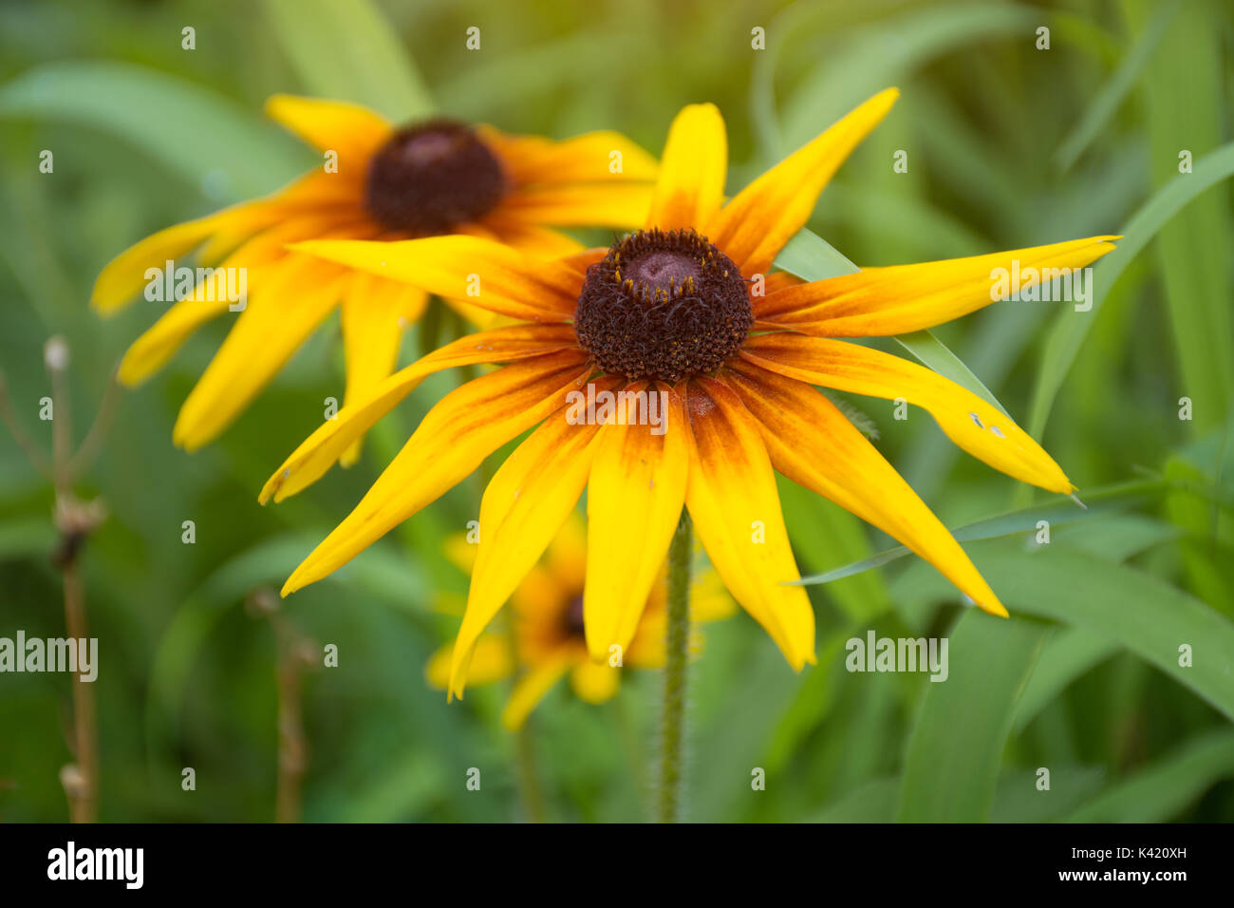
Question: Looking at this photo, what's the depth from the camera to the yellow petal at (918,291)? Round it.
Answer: 16 cm

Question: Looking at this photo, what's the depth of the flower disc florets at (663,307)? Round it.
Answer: 16 cm

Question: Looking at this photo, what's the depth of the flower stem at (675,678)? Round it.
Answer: 18 cm

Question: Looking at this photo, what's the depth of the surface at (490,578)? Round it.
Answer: 15 cm

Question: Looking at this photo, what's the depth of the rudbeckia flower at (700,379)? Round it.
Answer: 17 cm

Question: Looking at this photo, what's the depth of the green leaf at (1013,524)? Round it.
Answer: 16 cm

